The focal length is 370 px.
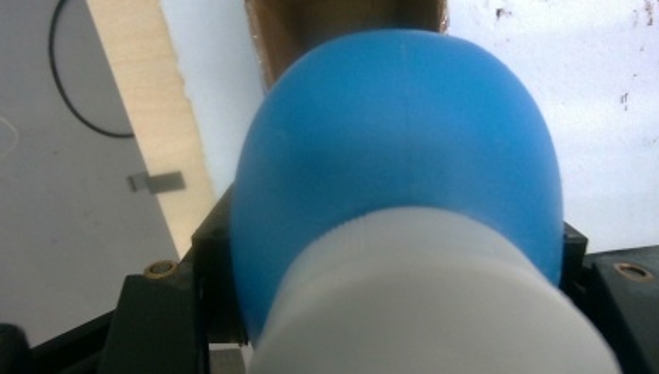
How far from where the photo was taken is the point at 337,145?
0.081 metres

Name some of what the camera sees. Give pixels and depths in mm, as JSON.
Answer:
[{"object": "white cap", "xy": [423, 315], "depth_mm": 53}, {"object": "bottle", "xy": [398, 136], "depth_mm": 79}]

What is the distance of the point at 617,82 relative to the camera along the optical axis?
0.335 m

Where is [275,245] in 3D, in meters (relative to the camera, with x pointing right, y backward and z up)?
(-0.012, -0.084, -0.013)

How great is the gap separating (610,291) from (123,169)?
1234 mm

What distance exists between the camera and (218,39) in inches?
14.03

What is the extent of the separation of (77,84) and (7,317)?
3.082 ft

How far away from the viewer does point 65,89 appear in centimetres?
103.5

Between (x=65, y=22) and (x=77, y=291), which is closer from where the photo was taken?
(x=65, y=22)

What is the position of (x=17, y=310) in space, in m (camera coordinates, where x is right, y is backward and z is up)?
(-1.117, -1.323, -0.442)

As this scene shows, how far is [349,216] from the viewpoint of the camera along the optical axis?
78 millimetres

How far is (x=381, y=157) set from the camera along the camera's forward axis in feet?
0.258

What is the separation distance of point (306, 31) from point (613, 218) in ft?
1.202

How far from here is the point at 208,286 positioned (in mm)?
96

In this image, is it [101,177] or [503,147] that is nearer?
[503,147]

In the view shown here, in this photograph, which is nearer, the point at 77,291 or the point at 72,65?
the point at 72,65

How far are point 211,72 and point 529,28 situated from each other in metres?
0.300

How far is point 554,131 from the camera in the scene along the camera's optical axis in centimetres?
35.4
